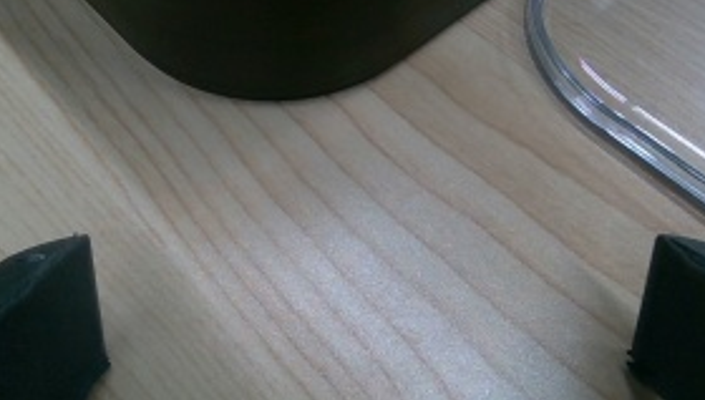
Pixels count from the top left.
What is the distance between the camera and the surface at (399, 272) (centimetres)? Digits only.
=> 10.3
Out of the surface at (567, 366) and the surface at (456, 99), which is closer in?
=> surface at (567, 366)
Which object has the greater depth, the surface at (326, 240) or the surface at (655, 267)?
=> surface at (326, 240)
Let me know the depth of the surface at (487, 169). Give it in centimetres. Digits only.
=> 11.5
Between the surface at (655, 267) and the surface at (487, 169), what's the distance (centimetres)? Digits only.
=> 4.0
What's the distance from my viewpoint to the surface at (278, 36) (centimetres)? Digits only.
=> 10.5
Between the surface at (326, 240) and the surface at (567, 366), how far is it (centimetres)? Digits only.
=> 4.8
